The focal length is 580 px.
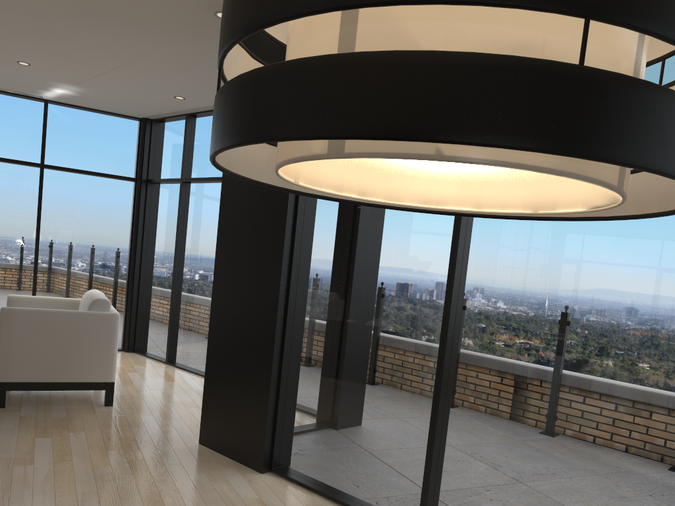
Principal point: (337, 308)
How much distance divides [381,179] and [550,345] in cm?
205

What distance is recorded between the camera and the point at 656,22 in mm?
429

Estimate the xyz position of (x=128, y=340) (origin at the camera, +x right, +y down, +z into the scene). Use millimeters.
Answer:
(-2469, 374, 6885)

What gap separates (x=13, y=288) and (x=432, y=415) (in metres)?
5.44

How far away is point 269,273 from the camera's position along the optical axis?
3497mm

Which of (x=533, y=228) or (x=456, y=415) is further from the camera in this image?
(x=456, y=415)

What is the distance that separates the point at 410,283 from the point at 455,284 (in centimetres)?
28

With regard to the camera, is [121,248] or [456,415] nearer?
[456,415]

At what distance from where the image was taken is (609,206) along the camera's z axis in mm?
669

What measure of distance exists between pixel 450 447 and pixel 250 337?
144 cm

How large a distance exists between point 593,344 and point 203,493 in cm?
212

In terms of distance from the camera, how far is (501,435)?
263 centimetres

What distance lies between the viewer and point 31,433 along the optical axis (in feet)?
12.5

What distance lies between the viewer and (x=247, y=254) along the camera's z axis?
3.64 metres

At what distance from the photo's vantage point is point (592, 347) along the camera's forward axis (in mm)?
2369

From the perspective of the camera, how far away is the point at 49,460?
339cm

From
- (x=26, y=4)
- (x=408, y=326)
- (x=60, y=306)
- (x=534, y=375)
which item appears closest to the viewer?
(x=534, y=375)

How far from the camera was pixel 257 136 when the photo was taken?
50cm

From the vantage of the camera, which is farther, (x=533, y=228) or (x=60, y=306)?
(x=60, y=306)

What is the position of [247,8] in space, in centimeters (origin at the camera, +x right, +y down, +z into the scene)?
(-8, -27, 51)

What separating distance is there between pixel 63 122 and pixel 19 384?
11.3 feet

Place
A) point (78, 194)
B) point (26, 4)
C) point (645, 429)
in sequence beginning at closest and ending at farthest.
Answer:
point (645, 429) < point (26, 4) < point (78, 194)

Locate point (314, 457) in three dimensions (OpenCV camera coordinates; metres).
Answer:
(-0.14, 0.87, 3.40)
